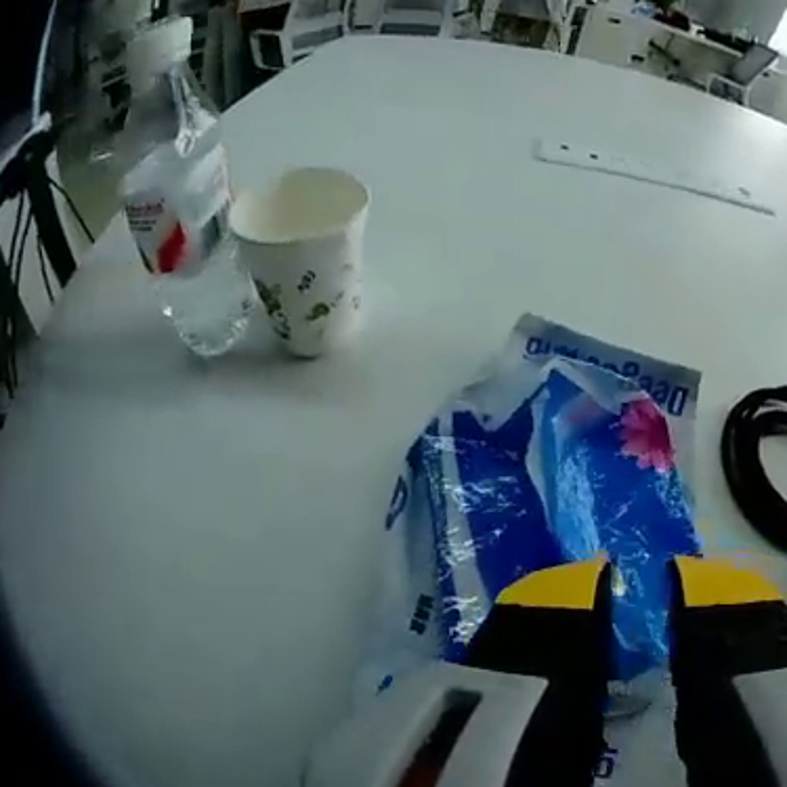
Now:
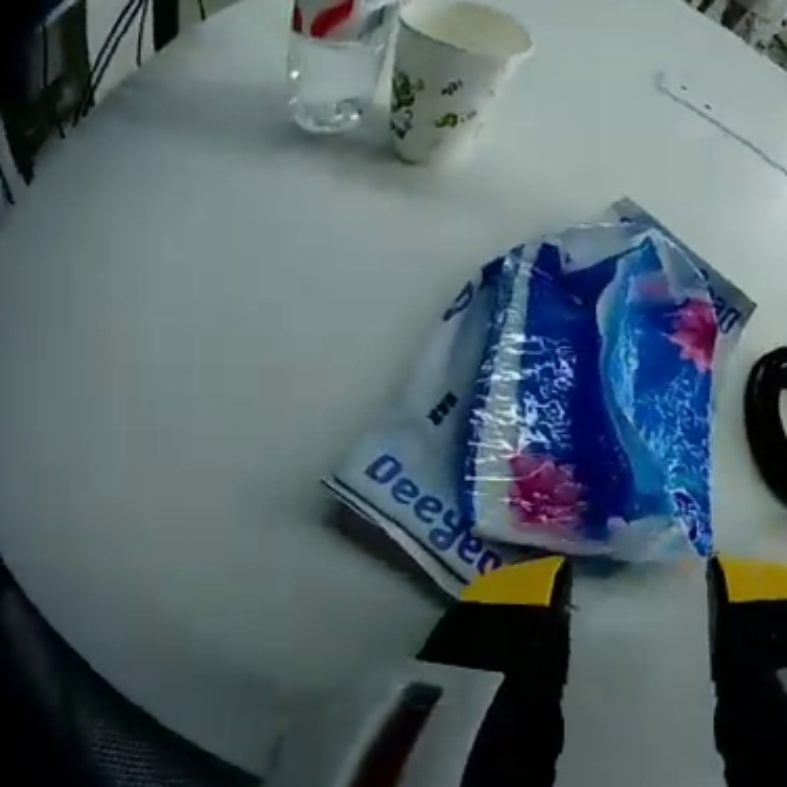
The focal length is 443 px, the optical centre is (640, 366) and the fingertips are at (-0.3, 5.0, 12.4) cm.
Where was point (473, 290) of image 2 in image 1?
[406, 484]
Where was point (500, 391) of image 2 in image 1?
[463, 573]
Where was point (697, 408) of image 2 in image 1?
[671, 507]
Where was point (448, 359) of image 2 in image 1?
[406, 565]
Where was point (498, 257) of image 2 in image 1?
[417, 439]
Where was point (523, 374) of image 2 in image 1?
[479, 549]
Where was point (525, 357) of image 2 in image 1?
[476, 531]
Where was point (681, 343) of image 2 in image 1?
[633, 453]
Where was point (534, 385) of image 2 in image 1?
[493, 555]
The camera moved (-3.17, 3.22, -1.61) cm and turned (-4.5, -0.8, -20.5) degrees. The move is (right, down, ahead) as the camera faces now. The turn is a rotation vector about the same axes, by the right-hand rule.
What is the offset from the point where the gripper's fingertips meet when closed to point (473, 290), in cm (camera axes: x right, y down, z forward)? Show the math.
Match in image 1: (406, 484)
Lens distortion: too large to triangulate
Depth by eye: about 18.1 cm
Right of the camera: about -7.3 cm
Down from the camera: about -3.3 cm
From the fingertips = (right, down, depth) - fingertips = (-7.3, -3.3, 18.1) - (-0.3, 5.0, 12.4) = (-7.0, -8.3, 5.7) cm
Between the fingers? no
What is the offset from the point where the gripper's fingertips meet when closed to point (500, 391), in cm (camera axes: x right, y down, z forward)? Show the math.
Match in image 1: (463, 573)
Lens distortion: too large to triangulate
Depth by eye: about 15.7 cm
Right of the camera = (x - centre x) * depth / focal length = (500 - 640) * 15.7 / 443 = -5.0 cm
Down from the camera = (y - centre y) * depth / focal length = (391 - 366) * 15.7 / 443 = 0.9 cm
From the fingertips = (right, down, depth) - fingertips = (-5.0, 0.9, 15.7) - (-0.3, 5.0, 12.4) = (-4.7, -4.1, 3.3) cm
Between the fingers? no
